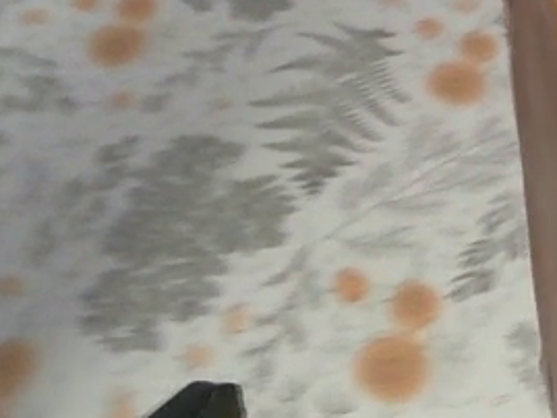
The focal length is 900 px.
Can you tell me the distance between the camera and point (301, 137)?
0.591 m

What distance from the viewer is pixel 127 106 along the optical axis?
613 mm

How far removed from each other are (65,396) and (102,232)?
0.099 m

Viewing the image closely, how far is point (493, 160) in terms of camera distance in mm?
569

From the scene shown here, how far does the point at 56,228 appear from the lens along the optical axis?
1.846 ft

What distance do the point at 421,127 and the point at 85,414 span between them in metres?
0.264

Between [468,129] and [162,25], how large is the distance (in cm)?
23.4

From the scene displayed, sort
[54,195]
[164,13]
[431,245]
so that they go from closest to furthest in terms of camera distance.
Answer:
[431,245] → [54,195] → [164,13]

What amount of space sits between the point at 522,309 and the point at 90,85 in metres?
0.322

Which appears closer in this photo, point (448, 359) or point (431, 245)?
point (448, 359)

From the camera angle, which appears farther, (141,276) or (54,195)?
(54,195)

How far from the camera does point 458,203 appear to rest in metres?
0.553

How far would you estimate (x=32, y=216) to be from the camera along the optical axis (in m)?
0.569

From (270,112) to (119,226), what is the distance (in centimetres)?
12.2

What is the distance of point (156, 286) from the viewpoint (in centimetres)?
53.6

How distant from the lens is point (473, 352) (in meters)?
0.497

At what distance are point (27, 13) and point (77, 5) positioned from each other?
0.112 feet

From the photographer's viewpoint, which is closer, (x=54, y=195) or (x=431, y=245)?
(x=431, y=245)

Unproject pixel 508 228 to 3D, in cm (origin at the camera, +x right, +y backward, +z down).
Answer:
(14.1, -54.0, 1.3)

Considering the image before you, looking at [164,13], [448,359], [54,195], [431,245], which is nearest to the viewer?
[448,359]

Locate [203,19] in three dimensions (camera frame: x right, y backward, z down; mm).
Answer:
(-52, -658, -138)

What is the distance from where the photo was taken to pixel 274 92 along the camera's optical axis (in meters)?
0.614

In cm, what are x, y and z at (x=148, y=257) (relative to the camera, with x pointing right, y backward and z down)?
(-7.3, -54.7, 2.7)
